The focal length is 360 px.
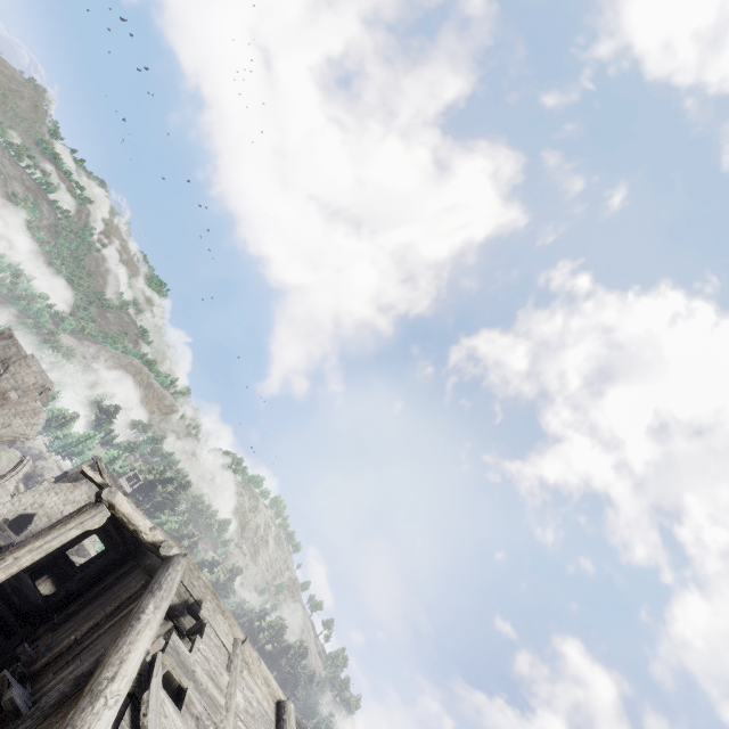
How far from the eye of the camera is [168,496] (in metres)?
73.7

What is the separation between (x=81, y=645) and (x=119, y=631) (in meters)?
1.13

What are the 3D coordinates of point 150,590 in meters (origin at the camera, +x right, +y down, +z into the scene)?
(-4.38, 4.64, 7.48)

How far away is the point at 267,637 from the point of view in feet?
237

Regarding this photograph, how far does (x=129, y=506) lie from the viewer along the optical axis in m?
8.76

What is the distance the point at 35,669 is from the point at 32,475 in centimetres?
7803

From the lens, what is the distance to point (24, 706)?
5605 mm

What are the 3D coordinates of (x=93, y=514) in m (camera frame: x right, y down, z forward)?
(-6.16, 3.41, 8.30)

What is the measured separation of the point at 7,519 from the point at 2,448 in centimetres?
5143

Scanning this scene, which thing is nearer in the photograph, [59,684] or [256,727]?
[59,684]

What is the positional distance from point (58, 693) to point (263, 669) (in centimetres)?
504

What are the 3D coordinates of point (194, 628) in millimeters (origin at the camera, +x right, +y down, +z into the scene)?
(-5019, 7771, 10742)

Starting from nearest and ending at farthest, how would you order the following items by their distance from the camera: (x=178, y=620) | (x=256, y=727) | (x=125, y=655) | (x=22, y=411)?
(x=125, y=655)
(x=256, y=727)
(x=178, y=620)
(x=22, y=411)

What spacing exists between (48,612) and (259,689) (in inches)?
262

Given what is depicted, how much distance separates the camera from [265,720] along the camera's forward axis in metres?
8.34

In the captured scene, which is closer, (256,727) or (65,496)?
(256,727)

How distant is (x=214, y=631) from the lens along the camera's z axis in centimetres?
846

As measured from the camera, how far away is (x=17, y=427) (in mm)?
30438

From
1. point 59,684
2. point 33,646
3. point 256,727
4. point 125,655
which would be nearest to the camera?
point 125,655

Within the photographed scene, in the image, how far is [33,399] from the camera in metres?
31.6

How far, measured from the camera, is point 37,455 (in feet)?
244

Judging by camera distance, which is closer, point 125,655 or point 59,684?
point 125,655

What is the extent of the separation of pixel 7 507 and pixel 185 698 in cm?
3402
